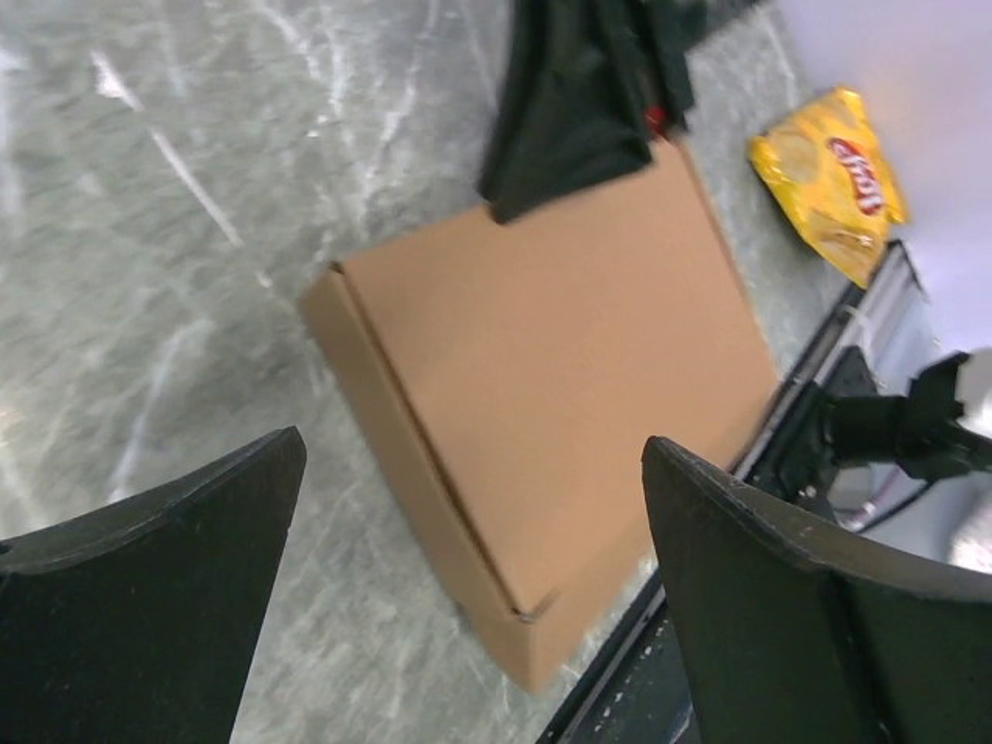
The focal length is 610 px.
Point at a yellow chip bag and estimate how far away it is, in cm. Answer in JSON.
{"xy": [822, 163], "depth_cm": 54.6}
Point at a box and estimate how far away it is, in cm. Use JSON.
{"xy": [512, 360], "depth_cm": 29.6}
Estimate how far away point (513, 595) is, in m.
0.282
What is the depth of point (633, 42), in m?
0.235
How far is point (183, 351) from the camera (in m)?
0.276
